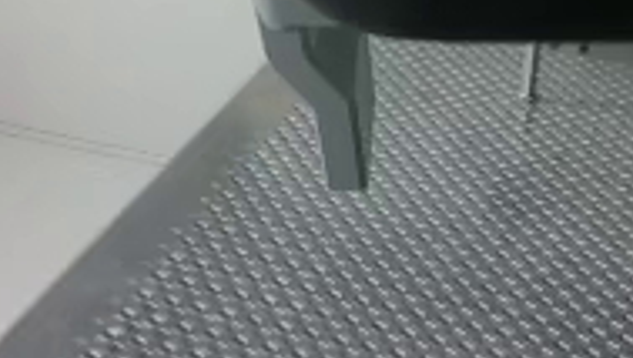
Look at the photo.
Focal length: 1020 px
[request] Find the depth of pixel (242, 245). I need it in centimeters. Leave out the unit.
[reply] 75
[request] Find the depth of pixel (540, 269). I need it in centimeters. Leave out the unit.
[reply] 72
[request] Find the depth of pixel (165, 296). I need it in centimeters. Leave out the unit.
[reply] 71
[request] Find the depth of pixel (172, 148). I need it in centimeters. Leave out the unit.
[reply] 199
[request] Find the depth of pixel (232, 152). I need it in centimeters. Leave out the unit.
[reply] 85
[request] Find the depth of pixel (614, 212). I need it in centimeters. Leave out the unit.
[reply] 77
